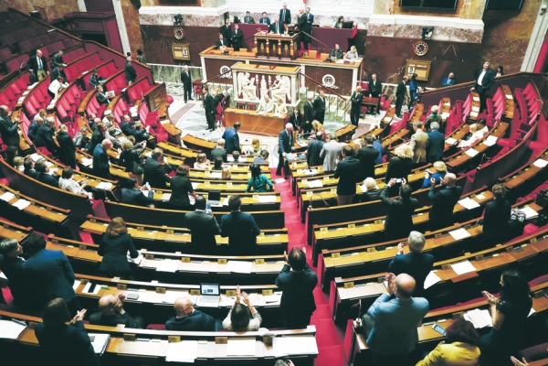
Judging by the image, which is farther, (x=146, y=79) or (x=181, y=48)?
(x=181, y=48)

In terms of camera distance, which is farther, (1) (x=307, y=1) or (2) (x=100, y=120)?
(1) (x=307, y=1)

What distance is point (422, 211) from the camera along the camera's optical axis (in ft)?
17.1

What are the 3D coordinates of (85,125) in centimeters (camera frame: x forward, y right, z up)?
(851, -435, 132)

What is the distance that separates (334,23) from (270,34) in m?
3.03

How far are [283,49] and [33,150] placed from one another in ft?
26.9

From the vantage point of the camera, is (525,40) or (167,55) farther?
(167,55)

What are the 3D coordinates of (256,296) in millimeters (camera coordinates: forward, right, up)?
(3904, -188, -1193)

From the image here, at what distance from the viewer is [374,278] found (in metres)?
3.97

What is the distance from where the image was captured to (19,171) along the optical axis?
19.0 feet

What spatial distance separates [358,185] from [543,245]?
267 cm

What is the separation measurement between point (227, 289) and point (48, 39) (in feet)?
46.6

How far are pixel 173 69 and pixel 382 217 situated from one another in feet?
42.2

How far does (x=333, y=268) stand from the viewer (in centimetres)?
425

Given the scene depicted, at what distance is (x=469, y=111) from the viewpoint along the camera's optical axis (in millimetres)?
9141

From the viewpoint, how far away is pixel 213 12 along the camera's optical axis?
14227 millimetres

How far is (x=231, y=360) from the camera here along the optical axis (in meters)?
3.16

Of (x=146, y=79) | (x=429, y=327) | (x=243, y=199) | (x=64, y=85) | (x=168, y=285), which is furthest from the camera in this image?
(x=146, y=79)

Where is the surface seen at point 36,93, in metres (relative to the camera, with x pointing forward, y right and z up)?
(10.03, -6.44, 2.42)

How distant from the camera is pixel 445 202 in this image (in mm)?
4594

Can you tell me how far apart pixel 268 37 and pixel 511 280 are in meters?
11.1

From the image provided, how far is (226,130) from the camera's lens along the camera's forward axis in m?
8.37

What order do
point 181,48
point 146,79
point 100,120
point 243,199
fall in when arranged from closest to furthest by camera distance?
point 243,199
point 100,120
point 146,79
point 181,48
